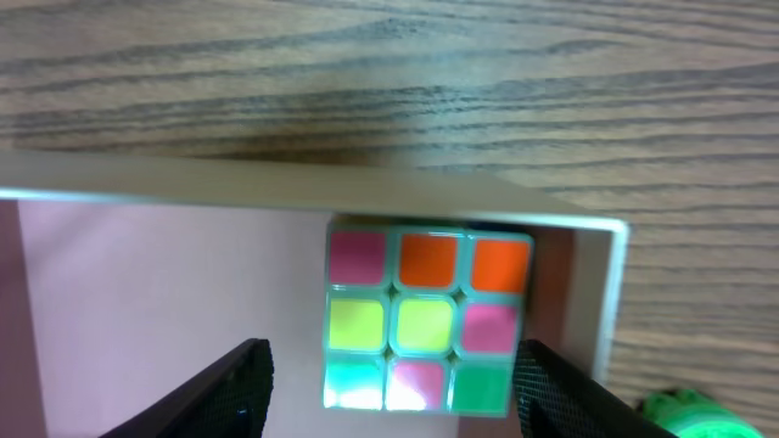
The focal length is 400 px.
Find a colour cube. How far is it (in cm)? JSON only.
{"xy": [426, 281], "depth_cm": 10.5}
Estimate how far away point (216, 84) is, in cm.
15.1
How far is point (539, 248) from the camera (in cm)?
10.2
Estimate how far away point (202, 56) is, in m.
0.149
